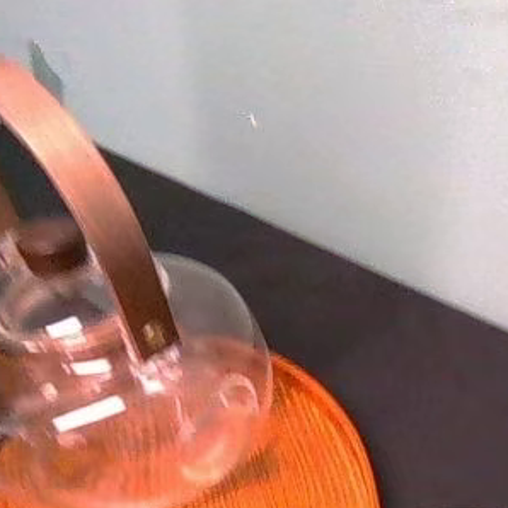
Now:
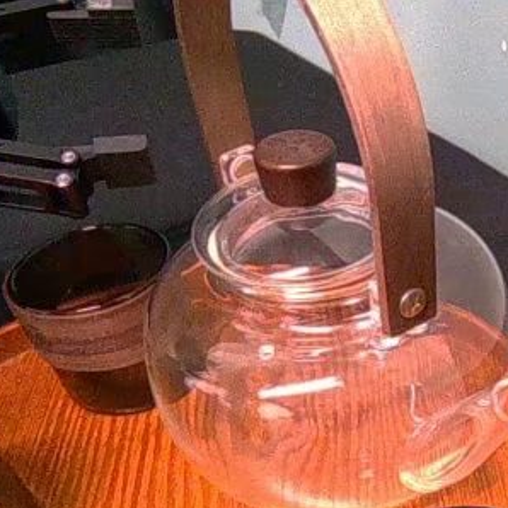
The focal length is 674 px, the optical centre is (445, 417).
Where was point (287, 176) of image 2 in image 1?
[46, 256]
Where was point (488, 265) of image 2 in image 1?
[234, 299]
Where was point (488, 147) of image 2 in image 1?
[257, 204]
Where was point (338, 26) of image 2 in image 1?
[48, 150]
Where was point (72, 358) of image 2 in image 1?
out of view
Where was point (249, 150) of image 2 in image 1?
[19, 237]
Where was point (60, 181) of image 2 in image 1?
out of view
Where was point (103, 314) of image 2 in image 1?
out of view
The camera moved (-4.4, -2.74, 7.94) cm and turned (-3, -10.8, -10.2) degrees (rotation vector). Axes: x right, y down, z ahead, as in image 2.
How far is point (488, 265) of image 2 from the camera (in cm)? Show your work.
Match in image 1: (234, 299)
Lens distortion: small
With the camera's turn undone = (234, 299) rotated by (3, 10.8, 10.2) degrees = (391, 244)
Shift in x = 391 - 488 = -97 px
Pixels from centre = 391 - 445 = -54 px
Depth = (focal length * move right - pixels from centre * move ahead) / shift = (674 * (-4.4) - (-54) * 7.94) / (-97) = (-2965.6 - (-428.76)) / (-97) = -2536.84 / (-97) = 26.2 cm
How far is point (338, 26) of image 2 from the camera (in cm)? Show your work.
Match in image 1: (48, 150)
Lens distortion: too large to triangulate
Estimated depth ~ 15.7 cm
